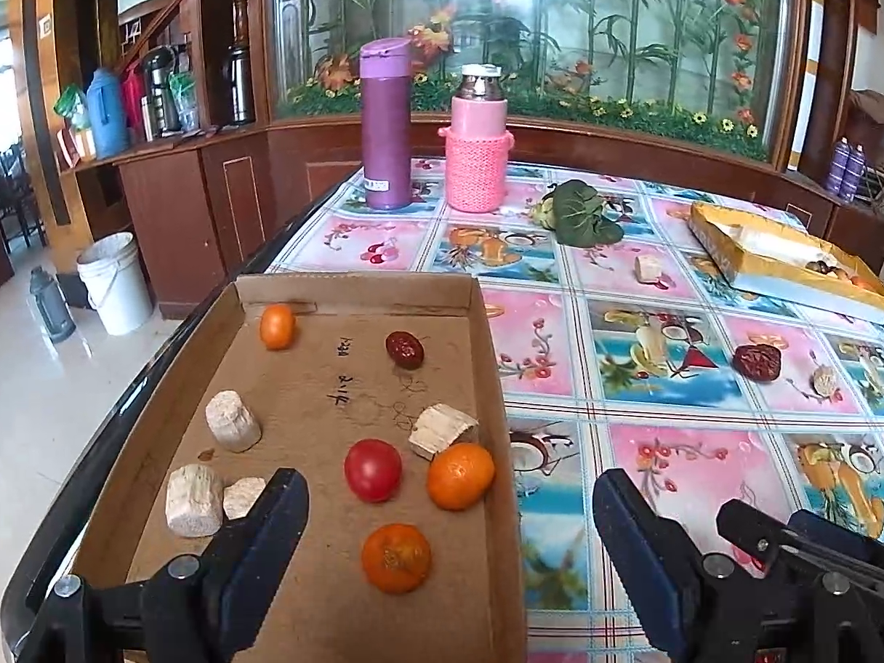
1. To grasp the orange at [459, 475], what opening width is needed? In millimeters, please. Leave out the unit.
32
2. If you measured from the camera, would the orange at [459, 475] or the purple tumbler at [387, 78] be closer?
orange
